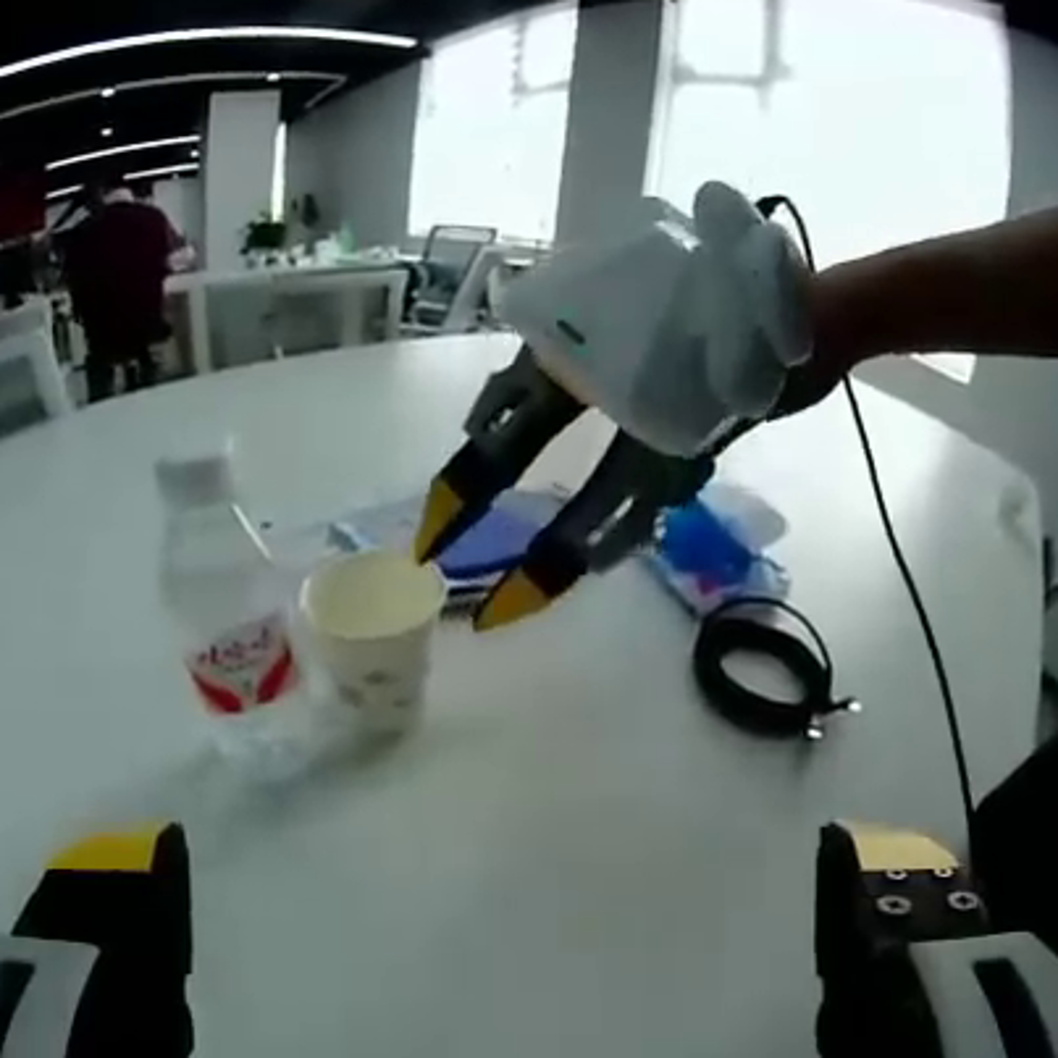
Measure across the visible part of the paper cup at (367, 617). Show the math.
Physical size ≈ 8.4 cm
Opposite edges: (349, 706), (382, 549)
Apparent size = √((382 - 349)² + (706 - 549)²) = 160 px
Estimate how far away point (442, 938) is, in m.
0.205
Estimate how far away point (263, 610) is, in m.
0.202
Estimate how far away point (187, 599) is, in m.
0.190
